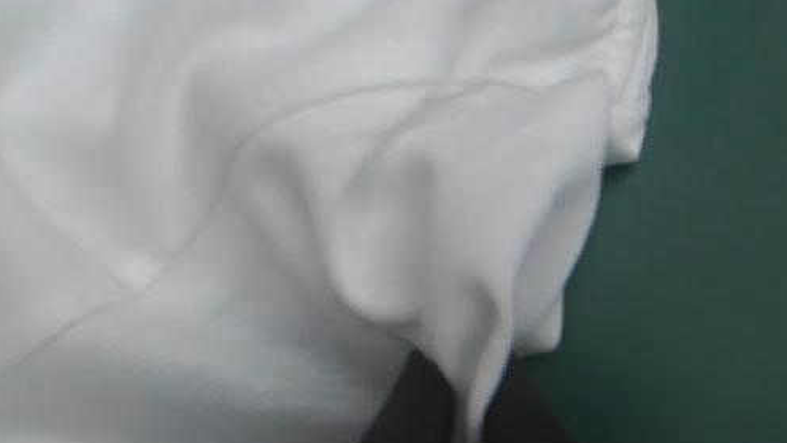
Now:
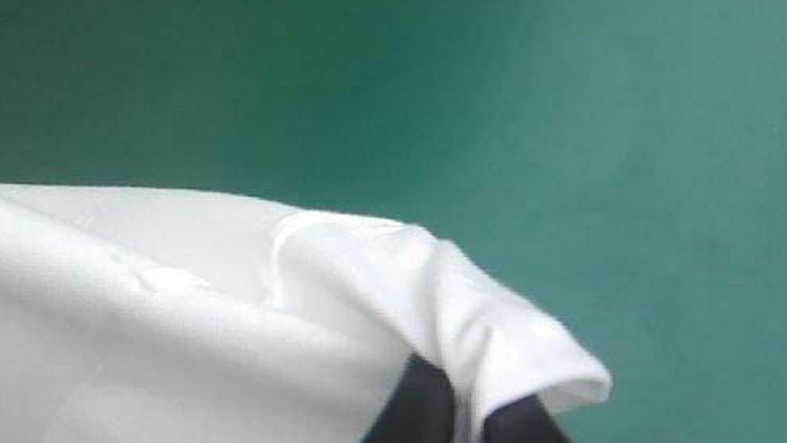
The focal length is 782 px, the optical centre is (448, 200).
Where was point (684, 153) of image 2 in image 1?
out of view
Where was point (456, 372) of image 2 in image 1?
moved
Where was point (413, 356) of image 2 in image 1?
moved
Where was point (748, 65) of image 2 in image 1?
out of view
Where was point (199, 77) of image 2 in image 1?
out of view
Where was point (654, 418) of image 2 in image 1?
out of view
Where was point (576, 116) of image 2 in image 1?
out of view
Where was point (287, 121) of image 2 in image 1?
out of view
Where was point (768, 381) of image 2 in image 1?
out of view
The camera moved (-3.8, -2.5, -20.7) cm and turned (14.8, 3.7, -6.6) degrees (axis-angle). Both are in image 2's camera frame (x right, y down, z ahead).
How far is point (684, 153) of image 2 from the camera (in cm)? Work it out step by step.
Match in image 1: out of view, so can't triangulate
Depth by eye ≈ 39.5 cm
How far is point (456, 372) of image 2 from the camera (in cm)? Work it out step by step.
Match in image 1: it moved, so can't triangulate
Depth by eye ≈ 10.8 cm
